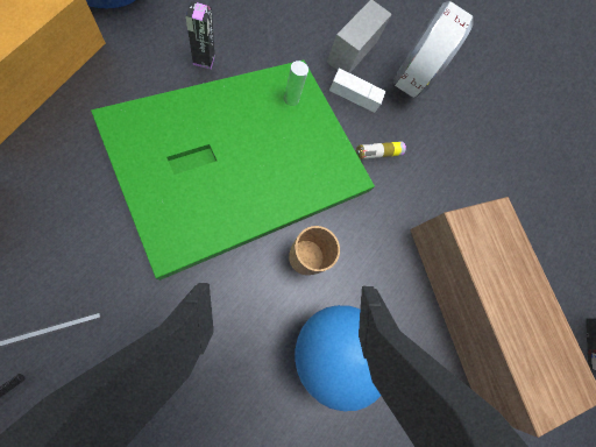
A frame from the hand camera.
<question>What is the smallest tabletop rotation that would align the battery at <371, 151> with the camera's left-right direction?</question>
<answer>12 deg.</answer>
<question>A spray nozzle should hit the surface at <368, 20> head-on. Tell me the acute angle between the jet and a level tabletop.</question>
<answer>90 deg.</answer>
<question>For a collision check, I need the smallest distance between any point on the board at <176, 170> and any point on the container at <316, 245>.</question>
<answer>1.5 cm.</answer>
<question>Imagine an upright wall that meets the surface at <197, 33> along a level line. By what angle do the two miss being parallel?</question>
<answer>0 deg.</answer>
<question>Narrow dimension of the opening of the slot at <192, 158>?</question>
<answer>1.8 cm.</answer>
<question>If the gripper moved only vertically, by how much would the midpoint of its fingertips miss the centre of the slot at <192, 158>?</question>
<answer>14.2 cm.</answer>
